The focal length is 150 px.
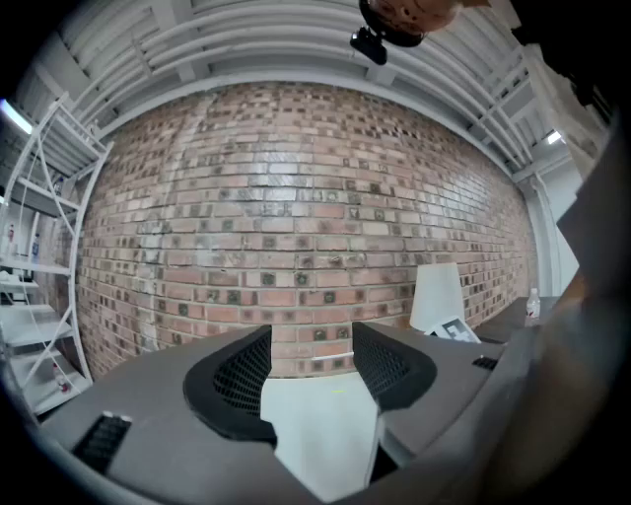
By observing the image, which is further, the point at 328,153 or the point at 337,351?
the point at 328,153

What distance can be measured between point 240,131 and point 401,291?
1018 mm

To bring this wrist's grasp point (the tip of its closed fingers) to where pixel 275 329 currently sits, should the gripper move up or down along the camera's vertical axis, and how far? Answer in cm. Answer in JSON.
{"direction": "down", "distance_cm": 21.3}

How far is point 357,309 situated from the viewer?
0.502m

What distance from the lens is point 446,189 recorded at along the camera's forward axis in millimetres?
656

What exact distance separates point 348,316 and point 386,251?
28.6cm

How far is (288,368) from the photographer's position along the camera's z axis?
1.469ft

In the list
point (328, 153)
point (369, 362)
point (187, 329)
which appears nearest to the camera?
point (369, 362)

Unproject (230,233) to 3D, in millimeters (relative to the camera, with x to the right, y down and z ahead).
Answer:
(-310, -67, 490)

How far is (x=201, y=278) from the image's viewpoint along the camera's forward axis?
458 mm

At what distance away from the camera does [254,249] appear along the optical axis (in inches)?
19.37

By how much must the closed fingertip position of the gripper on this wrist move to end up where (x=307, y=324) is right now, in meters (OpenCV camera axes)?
(-0.040, 0.193, 0.367)

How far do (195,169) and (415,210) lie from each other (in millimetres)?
1011

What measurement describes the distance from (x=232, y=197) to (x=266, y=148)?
0.268 metres

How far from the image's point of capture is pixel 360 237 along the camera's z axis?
540 mm

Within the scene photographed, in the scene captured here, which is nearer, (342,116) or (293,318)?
(293,318)

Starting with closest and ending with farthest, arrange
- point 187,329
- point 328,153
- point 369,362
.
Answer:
point 369,362 → point 187,329 → point 328,153

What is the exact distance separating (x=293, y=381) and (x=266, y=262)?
17.46 inches

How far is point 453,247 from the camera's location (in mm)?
601

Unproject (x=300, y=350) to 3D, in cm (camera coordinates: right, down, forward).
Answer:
(-5.7, 34.5, 46.2)

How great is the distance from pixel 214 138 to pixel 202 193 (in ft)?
1.043

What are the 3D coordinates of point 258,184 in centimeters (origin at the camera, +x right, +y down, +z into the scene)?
(-22.2, -25.8, 52.4)

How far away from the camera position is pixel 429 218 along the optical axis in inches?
23.66

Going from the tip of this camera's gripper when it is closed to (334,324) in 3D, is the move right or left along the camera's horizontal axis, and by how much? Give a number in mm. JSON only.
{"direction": "right", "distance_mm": 56}

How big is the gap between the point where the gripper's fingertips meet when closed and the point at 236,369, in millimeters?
72

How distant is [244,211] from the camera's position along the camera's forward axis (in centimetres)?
50.5

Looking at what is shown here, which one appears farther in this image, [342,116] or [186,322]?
[342,116]
